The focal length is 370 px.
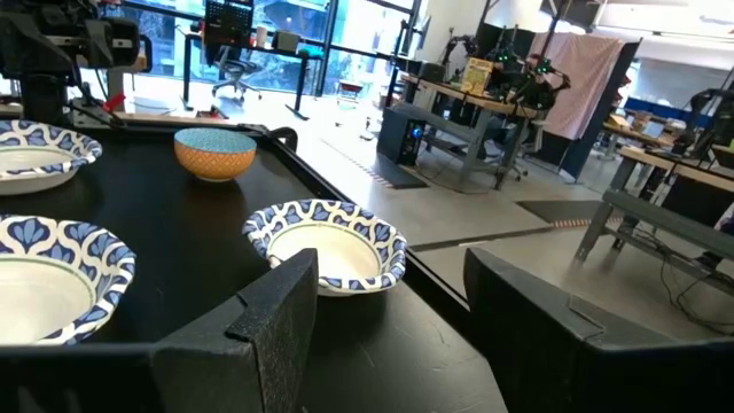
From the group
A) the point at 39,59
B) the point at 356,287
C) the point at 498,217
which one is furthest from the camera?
the point at 498,217

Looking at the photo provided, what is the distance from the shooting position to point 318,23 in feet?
15.196

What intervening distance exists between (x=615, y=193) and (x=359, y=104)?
351.0 centimetres

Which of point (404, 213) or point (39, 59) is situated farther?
point (404, 213)

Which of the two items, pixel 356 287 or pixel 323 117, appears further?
pixel 323 117

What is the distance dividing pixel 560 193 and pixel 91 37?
469.5 cm

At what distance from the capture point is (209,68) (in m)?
4.082

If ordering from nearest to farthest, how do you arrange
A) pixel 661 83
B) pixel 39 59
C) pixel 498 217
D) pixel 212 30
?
pixel 39 59 → pixel 498 217 → pixel 212 30 → pixel 661 83

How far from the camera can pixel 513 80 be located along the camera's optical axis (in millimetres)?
3372

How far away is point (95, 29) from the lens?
0.442 m

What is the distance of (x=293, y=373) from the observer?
0.265 ft

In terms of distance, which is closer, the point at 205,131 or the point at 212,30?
the point at 205,131

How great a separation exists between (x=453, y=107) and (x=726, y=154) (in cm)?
212.2

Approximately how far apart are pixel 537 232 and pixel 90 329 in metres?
3.255

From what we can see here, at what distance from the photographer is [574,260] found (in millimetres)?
2716

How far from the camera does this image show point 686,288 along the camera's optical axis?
262.9 cm

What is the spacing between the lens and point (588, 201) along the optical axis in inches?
170.58

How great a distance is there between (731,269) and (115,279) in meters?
3.337

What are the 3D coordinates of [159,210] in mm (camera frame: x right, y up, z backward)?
(-255, -5, -458)

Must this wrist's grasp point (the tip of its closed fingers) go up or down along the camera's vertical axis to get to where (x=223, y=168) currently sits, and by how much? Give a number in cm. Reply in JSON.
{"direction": "up", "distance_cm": 7.2}

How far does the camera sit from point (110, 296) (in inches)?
10.42

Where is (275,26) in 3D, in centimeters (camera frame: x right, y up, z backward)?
(-107.4, 213.2, -439.4)

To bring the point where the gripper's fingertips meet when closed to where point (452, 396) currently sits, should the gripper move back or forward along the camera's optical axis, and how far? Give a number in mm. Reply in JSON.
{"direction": "forward", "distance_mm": 191}

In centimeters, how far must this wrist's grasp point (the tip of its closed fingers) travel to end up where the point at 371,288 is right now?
23.9

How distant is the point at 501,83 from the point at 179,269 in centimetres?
364.8

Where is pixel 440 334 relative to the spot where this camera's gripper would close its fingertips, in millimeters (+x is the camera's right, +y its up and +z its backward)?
(63, -107, -257)

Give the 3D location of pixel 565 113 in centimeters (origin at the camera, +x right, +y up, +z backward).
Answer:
(263.9, 123.6, -488.2)
